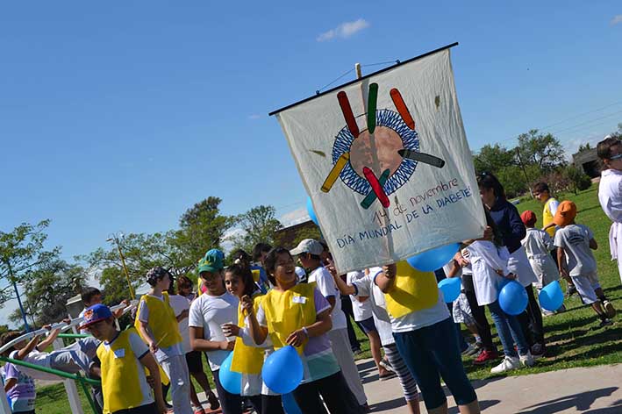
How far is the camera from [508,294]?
6723 millimetres

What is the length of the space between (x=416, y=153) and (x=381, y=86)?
55 centimetres

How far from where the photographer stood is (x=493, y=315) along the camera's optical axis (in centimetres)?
709

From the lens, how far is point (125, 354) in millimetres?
5859

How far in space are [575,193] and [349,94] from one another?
5213cm

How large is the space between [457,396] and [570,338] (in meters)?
3.73

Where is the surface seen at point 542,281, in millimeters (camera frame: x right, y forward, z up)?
(3286, 9578, -1052)

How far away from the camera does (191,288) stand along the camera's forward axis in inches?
419

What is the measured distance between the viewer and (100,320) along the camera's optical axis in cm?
584

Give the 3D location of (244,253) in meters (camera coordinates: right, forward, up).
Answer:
(-0.69, 7.03, -0.49)

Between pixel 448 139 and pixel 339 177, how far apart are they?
0.85m

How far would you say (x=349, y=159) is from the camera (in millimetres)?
5078

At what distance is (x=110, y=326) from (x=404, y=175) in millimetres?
2909

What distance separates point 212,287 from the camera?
6285 millimetres

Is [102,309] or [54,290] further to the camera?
[54,290]

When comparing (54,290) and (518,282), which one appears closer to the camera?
(518,282)

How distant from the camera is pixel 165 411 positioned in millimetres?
6383

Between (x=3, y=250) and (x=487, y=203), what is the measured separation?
107 ft

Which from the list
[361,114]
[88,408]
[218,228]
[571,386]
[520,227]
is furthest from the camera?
[218,228]

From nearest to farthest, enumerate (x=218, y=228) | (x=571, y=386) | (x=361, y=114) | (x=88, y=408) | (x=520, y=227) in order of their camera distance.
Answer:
(x=361, y=114), (x=571, y=386), (x=520, y=227), (x=88, y=408), (x=218, y=228)

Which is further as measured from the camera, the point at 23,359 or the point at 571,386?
the point at 23,359

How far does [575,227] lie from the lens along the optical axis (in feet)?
30.3

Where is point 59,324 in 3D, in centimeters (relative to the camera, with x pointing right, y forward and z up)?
(-290, 779, -136)
